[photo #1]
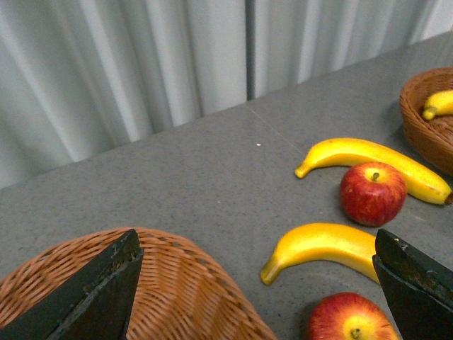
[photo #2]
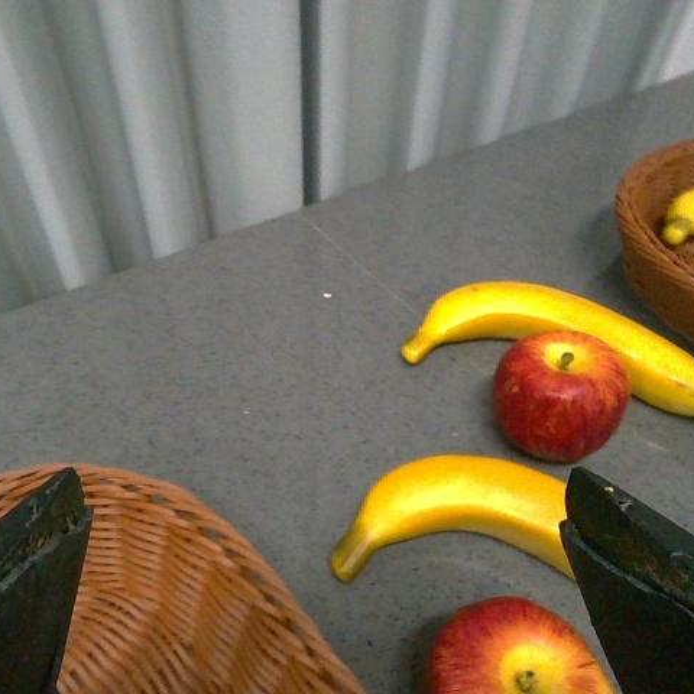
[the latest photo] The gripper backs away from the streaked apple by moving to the left.
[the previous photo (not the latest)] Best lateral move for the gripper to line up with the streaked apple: right.
